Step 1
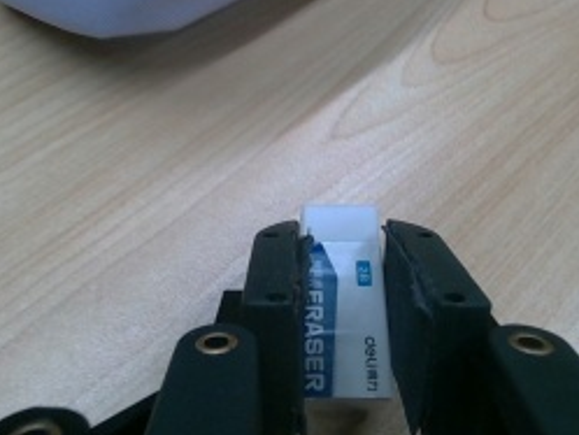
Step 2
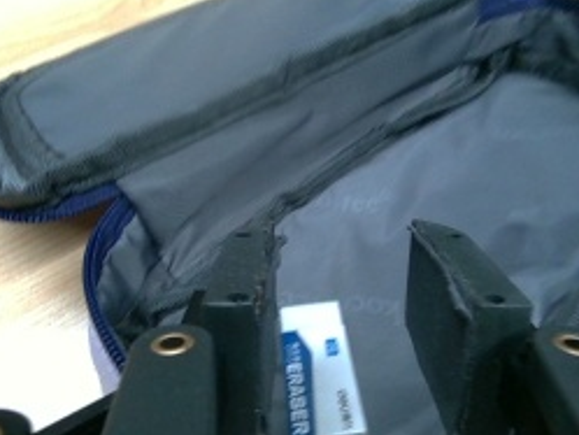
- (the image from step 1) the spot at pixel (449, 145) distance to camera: 143 millimetres.
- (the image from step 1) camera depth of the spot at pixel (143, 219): 130 millimetres.
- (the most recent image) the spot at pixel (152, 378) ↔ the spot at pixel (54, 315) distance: 113 millimetres.
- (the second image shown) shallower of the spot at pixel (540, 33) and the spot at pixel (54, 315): The spot at pixel (54, 315).
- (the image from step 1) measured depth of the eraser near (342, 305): 94 millimetres.
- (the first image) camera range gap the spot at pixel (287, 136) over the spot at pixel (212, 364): 79 millimetres.
